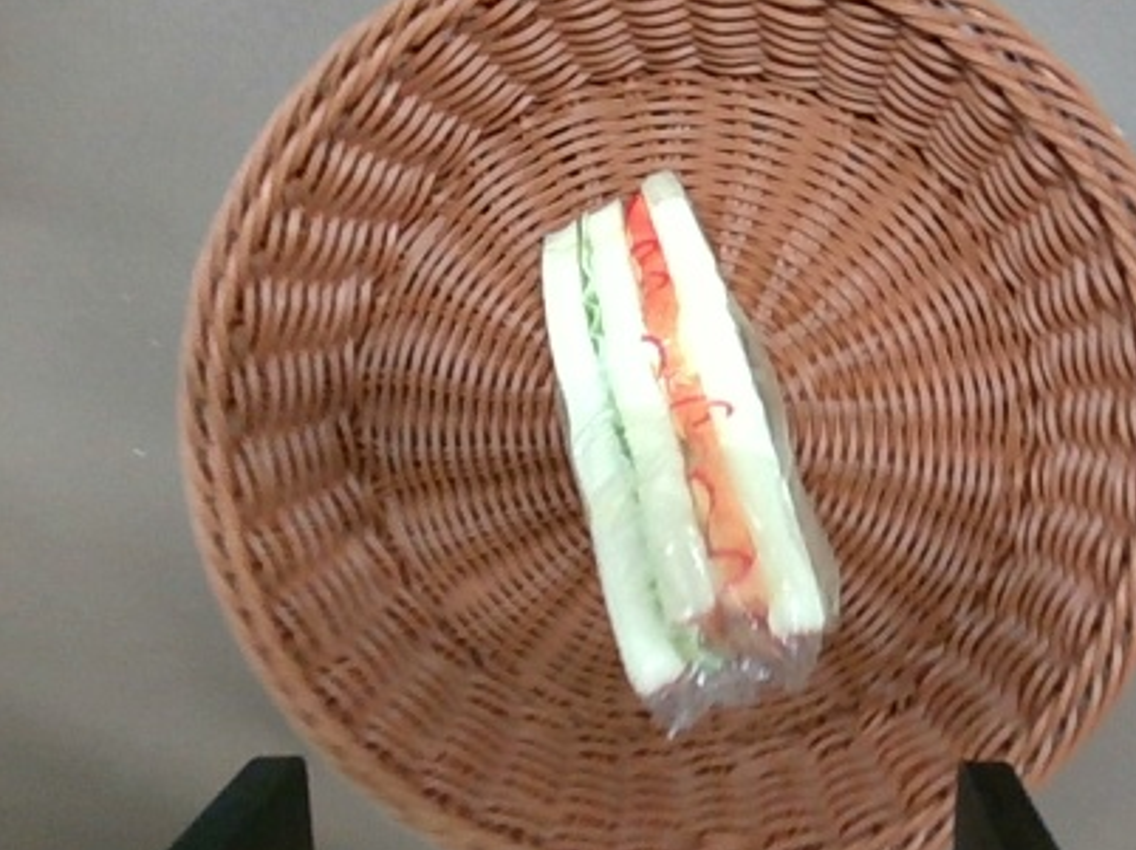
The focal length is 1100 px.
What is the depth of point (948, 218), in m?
0.338
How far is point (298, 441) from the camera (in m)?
0.338
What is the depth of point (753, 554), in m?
0.249
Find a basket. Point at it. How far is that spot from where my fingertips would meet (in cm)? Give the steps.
Where the fingertips would meet: pixel (641, 777), depth ≈ 16.3 cm
Basket: pixel (351, 583), depth ≈ 35.0 cm
Ahead = object depth - fingertip depth = 35.0 - 16.3 = 18.7 cm
Right of the fingertips ≈ -10.7 cm
Down from the fingertips ≈ -0.2 cm
Distance = √(ahead² + right² + down²) = √(18.7² + (-10.7)² + (-0.2)²) = 21.5 cm
